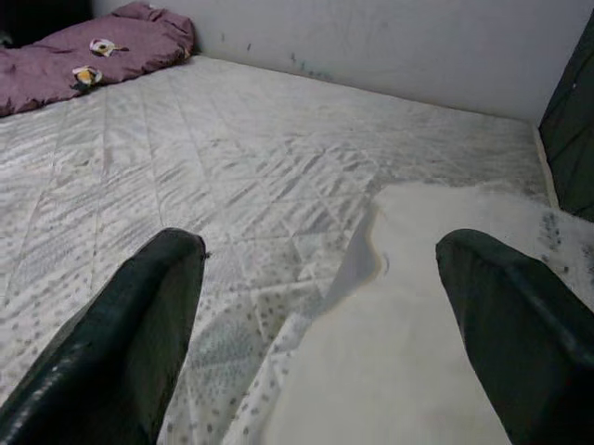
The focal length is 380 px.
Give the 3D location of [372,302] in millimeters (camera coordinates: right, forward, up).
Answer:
(63, 322, -72)

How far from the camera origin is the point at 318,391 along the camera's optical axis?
0.883 ft

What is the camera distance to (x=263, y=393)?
1.337 feet

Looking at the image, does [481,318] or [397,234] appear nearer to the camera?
[481,318]

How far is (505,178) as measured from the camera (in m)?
0.849

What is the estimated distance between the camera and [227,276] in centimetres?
53.6

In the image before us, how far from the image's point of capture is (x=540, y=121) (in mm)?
1112

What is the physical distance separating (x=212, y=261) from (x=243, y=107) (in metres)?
0.660

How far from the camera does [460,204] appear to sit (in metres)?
0.441

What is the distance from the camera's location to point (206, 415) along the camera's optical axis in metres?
0.380

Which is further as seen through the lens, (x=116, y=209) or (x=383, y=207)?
(x=116, y=209)

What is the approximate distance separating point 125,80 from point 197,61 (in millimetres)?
331

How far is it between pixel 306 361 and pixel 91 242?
423mm

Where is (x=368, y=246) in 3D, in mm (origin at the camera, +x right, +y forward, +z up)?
(76, 413, -31)

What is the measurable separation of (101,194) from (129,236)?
14.8 centimetres

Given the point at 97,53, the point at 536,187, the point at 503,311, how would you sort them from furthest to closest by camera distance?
the point at 97,53 → the point at 536,187 → the point at 503,311

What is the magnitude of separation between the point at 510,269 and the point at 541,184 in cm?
91.5

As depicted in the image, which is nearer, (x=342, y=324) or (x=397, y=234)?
(x=342, y=324)

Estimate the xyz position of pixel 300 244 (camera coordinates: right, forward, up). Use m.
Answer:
(0.004, 0.609, -0.042)

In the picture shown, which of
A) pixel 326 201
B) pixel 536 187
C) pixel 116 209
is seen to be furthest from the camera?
pixel 536 187

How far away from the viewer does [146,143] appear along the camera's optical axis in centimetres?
85.6

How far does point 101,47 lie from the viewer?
4.489 feet

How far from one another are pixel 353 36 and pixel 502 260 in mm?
1352
